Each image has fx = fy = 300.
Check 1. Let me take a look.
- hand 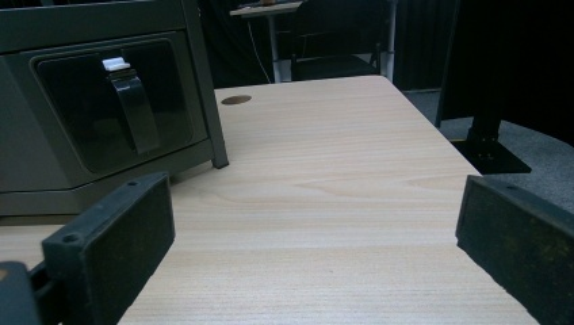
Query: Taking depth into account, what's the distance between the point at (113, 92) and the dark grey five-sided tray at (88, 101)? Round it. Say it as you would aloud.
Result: Two centimetres.
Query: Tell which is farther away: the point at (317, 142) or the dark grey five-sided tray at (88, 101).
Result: The point at (317, 142).
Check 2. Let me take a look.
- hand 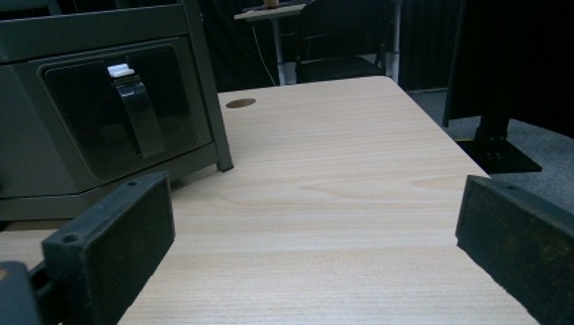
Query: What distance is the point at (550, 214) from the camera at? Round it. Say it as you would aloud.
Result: Seven centimetres.
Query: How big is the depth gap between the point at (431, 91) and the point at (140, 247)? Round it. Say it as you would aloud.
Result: Two hundred twenty-nine centimetres.
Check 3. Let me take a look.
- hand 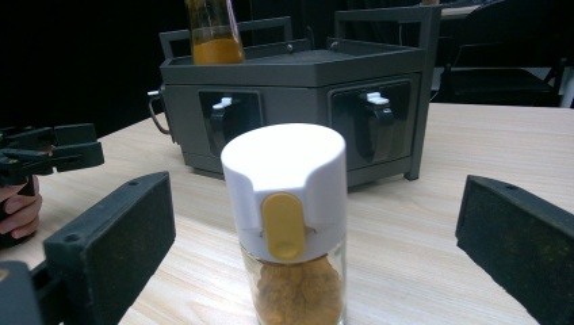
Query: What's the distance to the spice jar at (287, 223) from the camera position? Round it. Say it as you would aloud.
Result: Twelve centimetres.
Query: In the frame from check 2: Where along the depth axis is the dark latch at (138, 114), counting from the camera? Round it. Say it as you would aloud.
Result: Twenty-seven centimetres.
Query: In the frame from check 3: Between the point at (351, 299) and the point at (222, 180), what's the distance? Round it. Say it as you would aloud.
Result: Twenty-four centimetres.
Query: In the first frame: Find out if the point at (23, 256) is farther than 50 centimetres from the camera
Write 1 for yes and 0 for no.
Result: 0
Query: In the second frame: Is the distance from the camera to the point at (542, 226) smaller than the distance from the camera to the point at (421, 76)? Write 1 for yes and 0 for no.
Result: 1
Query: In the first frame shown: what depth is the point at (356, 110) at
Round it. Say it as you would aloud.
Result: Forty-nine centimetres.
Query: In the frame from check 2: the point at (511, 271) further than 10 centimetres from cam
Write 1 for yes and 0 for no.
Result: 0
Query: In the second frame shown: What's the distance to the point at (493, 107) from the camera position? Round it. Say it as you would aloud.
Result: One hundred twenty-two centimetres.
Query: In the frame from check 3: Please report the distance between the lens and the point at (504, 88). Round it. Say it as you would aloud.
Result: One hundred thirty-two centimetres.
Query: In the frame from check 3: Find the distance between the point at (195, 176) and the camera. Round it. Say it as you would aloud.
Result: Forty-one centimetres.
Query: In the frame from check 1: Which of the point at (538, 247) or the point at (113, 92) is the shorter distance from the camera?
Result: The point at (538, 247).
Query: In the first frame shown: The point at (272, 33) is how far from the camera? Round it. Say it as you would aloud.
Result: One hundred ninety-five centimetres.
